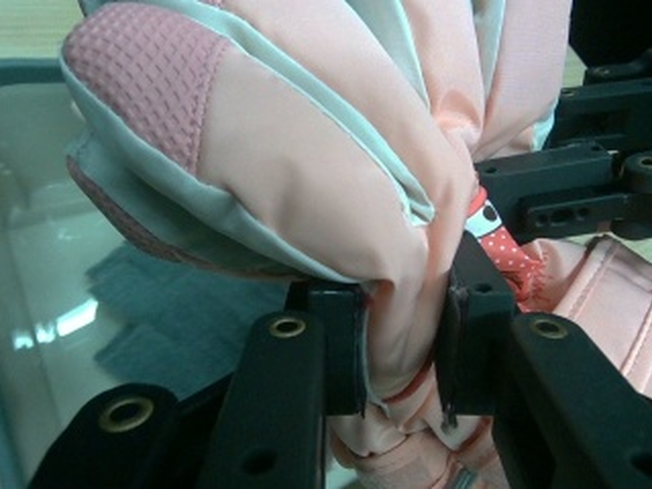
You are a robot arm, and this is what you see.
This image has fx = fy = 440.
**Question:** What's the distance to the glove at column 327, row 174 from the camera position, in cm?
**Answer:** 7.0 centimeters

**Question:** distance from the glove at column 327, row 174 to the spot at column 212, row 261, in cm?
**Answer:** 2.8 centimeters

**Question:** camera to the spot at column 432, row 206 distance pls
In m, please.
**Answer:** 0.082 meters

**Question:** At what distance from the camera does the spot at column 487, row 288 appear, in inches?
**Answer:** 3.0 inches

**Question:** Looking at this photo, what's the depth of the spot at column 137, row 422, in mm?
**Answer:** 57 millimeters

